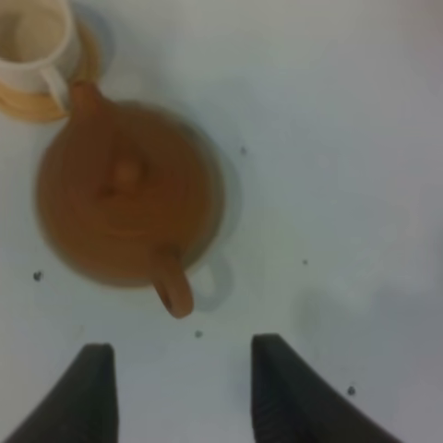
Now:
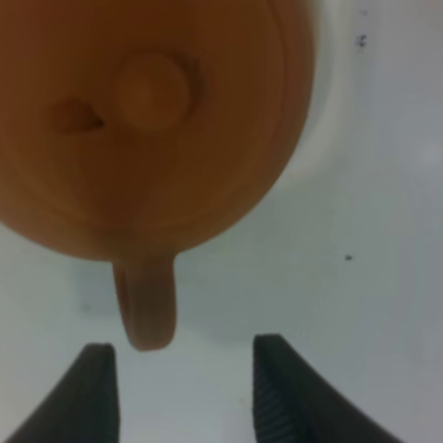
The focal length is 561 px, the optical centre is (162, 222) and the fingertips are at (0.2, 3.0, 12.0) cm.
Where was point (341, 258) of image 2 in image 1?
[301, 261]
